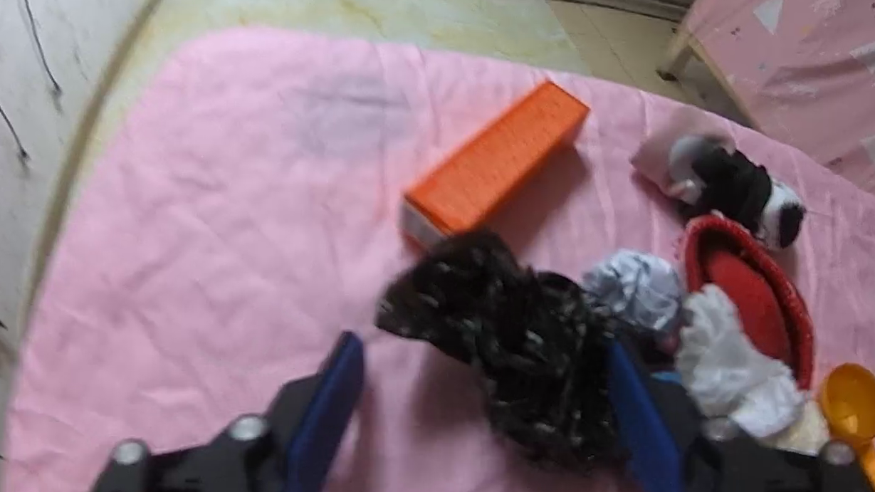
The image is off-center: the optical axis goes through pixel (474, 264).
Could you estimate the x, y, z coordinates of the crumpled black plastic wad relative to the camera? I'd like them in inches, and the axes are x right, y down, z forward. [0.3, 1.1, 4.0]
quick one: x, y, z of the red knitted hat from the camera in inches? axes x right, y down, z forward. [2.9, 0.7, 4.0]
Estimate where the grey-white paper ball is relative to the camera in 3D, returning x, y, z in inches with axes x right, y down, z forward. [1.9, 0.6, 5.3]
